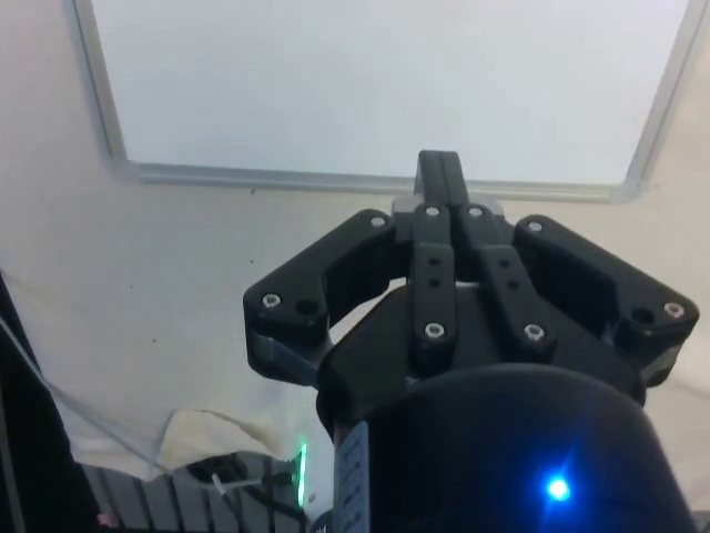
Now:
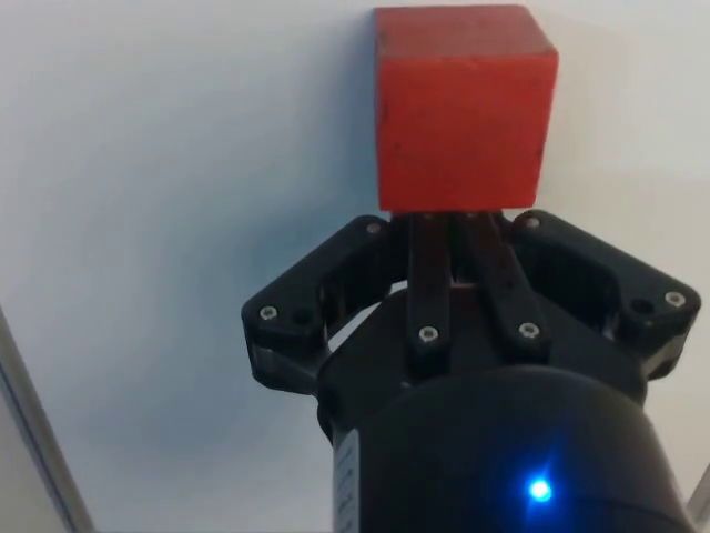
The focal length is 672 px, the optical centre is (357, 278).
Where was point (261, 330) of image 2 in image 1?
moved
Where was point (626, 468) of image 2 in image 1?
on the gripper
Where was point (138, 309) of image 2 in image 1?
out of view
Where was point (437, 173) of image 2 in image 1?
out of view
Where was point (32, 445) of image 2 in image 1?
[75, 30]
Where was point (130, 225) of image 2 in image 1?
out of view
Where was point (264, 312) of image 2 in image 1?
moved
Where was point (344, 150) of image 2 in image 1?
out of view
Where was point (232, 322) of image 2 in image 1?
out of view
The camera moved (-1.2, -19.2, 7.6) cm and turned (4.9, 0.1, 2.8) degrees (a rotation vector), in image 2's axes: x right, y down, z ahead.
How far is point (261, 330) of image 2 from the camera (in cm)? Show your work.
In image 1: it moved, so can't triangulate
Depth by eye: about 15.8 cm
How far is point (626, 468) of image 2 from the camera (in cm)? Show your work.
In image 1: it moves with the camera, so can't triangulate
Depth by eye: about 10.8 cm
